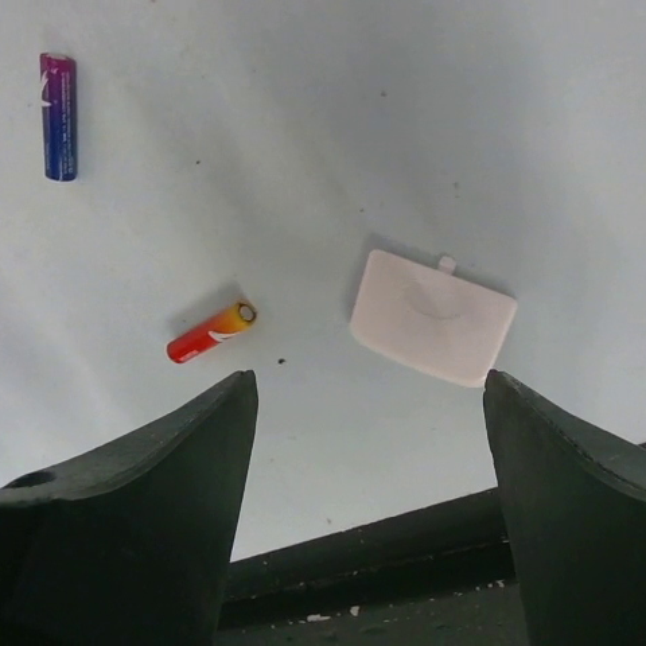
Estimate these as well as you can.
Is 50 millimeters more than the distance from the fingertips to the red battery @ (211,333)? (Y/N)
N
